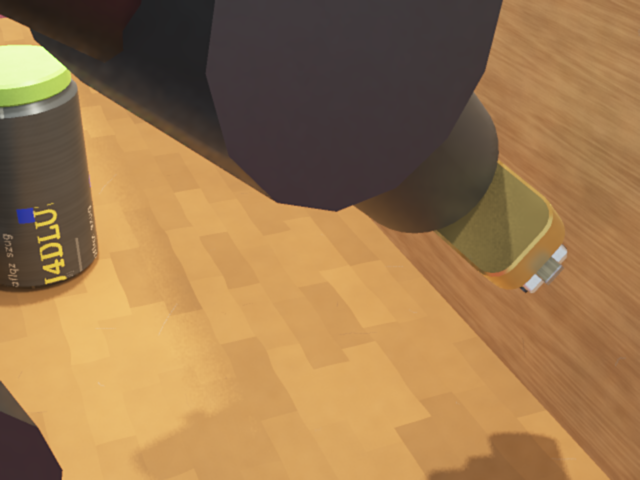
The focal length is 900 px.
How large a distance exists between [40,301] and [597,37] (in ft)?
1.336

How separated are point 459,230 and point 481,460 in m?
0.200

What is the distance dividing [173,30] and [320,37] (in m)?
0.031

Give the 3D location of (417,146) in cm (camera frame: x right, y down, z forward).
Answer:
(2.5, -2.4, 23.0)

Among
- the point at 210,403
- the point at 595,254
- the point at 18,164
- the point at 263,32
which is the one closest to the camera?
the point at 263,32

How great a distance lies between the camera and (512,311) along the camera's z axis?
1.818 feet

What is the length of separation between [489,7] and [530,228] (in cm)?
13.1

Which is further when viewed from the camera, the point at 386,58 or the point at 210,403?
the point at 210,403

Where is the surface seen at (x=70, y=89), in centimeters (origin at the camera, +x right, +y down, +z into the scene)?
(-16.7, -10.1, 60.5)

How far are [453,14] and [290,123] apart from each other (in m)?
0.052

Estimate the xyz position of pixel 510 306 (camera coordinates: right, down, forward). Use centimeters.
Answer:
(11.7, 4.1, 55.5)

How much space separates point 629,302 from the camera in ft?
1.469

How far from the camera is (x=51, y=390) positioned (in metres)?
0.548

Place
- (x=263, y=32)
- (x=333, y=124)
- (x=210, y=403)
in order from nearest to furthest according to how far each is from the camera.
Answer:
(x=263, y=32) < (x=333, y=124) < (x=210, y=403)

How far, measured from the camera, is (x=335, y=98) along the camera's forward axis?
20.4 cm

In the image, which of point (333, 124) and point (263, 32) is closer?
point (263, 32)

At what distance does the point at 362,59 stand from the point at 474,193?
145 mm

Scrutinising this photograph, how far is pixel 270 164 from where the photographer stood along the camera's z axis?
0.200m

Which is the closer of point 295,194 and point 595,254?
point 295,194

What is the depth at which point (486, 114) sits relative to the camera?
33.9 cm

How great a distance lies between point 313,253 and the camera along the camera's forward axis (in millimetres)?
688

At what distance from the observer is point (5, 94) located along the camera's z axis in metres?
0.566

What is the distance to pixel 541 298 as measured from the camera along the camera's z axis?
0.521 meters
